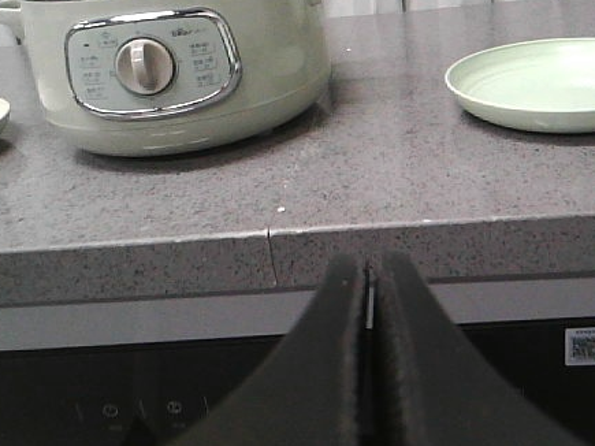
Q1. how far do I still have to push forward to be even with the pot at (x=192, y=66)
(in cm)
A1. Projected onto the approach axis, the distance from the fingertips to the pot at (x=192, y=66) comes to 37.8 cm.

Q2. Does aligning the hand with the pot at (x=192, y=66) involve moving right?
A2. no

